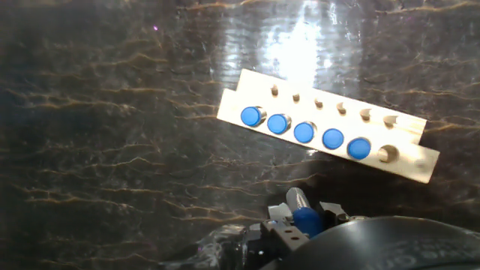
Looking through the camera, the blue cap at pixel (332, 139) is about 13.5 in away.
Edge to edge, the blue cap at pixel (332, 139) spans 0.8 in.
